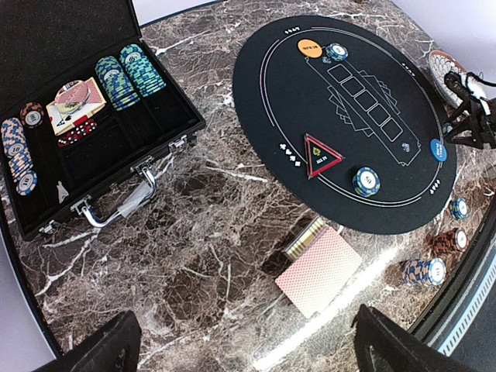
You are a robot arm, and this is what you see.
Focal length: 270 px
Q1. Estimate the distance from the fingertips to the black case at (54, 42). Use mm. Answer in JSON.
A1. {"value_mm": 442}

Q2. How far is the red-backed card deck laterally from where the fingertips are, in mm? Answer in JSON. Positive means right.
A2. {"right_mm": 83}

